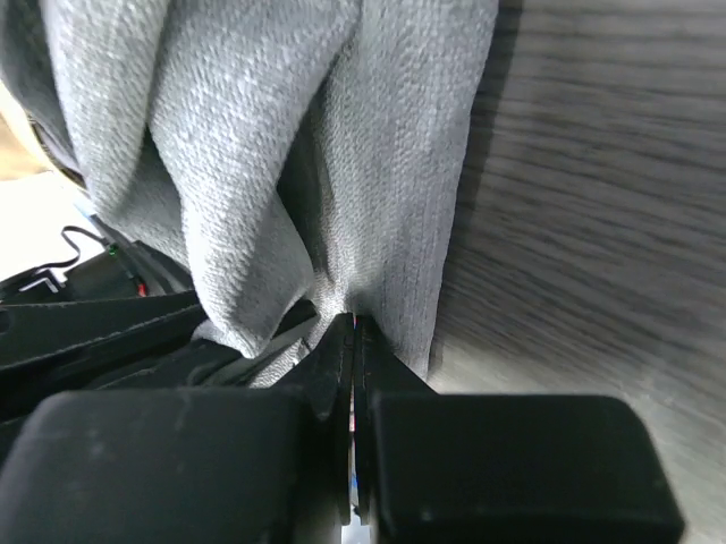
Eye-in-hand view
What distance separates the spot at column 70, row 217 from the camera? [inches]
27.3 inches.

Given the spot at column 259, row 235 and the spot at column 667, row 203, return the one closer to the camera.
The spot at column 667, row 203.

How much distance separates the camera from the spot at column 657, row 246? [inches]
2.7 inches.

